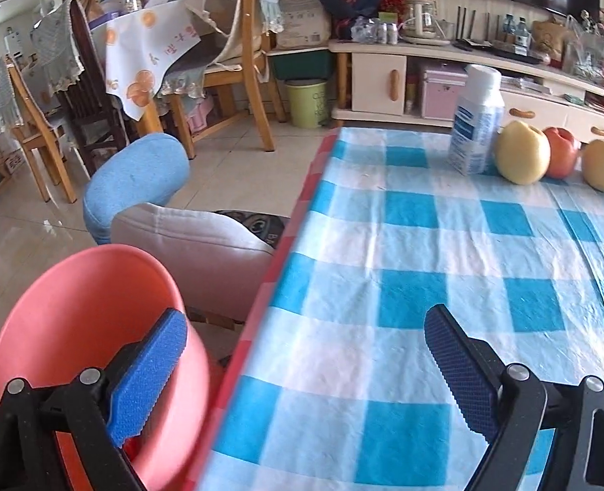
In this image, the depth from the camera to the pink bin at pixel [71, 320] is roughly 23.2 cm.
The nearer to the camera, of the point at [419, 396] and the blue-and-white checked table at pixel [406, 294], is the point at [419, 396].
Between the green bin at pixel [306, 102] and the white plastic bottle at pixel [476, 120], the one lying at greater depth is the green bin.
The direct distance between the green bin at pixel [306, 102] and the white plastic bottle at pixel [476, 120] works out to 123.8 cm.
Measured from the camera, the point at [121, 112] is 105.1 cm away.
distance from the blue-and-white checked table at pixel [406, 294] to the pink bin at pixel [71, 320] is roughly 30.8 cm
